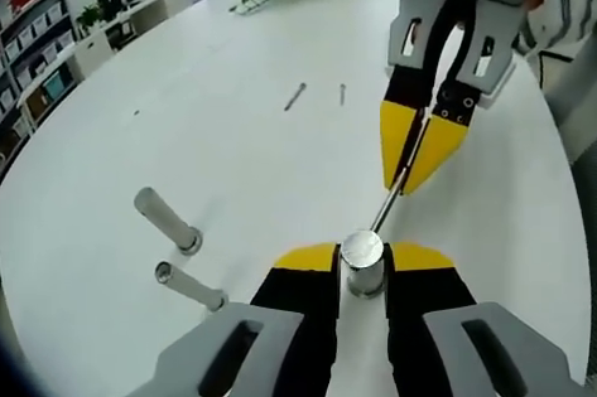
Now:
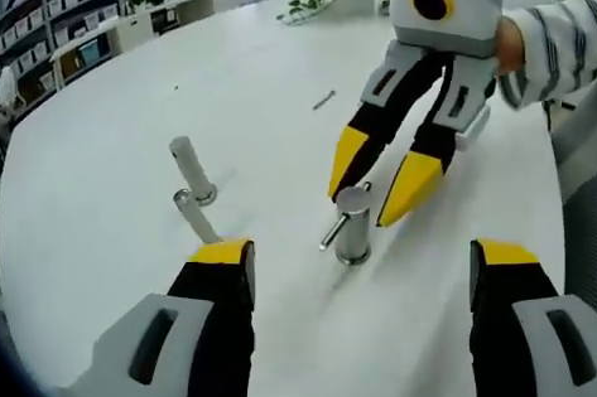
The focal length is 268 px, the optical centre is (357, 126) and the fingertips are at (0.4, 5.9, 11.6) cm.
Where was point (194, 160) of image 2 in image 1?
[167, 211]
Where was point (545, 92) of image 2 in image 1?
[553, 42]
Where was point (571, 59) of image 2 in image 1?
[581, 8]
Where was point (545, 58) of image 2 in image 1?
[560, 5]
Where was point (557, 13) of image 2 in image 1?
out of view
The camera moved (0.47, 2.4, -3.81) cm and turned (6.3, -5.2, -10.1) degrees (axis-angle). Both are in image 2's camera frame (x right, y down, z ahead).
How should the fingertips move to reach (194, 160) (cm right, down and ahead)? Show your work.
Match in image 1: (167, 211)
Lens distortion: too large to triangulate
Depth by eye ≈ 18.9 cm
Right of the camera ≈ -13.3 cm
Down from the camera ≈ 2.8 cm
Offset = (right, down, depth) - fingertips = (-13.3, 2.8, 18.9) - (0.4, 5.9, 11.6) = (-13.7, -3.1, 7.3) cm
If I closed now, would that point be between the fingertips? no
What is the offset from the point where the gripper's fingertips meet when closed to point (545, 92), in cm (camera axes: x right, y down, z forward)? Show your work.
Match in image 1: (553, 42)
Lens distortion: too large to triangulate
Depth by eye ≈ 21.3 cm
Right of the camera ≈ 18.4 cm
Down from the camera ≈ -3.3 cm
Offset = (right, down, depth) - fingertips = (18.4, -3.3, 21.3) - (0.4, 5.9, 11.6) = (18.0, -9.2, 9.7) cm
If I closed now, would that point be between the fingertips? no
